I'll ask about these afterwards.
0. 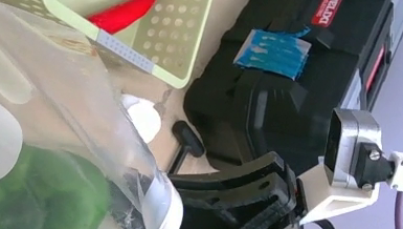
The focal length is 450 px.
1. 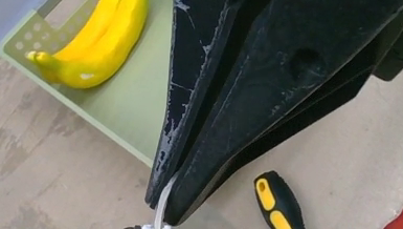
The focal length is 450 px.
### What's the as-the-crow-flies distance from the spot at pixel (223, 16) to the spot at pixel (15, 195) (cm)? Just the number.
45.2

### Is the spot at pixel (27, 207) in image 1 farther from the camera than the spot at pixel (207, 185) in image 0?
Yes

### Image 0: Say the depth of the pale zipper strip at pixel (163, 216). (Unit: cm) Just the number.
12.3

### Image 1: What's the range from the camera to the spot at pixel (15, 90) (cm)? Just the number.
58.3

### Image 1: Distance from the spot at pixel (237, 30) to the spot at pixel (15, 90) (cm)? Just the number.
53.9

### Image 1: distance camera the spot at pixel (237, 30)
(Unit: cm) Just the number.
10.6

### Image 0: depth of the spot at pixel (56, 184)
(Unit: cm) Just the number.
13.7

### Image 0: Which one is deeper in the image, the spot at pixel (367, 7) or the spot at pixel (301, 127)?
spot at pixel (367, 7)

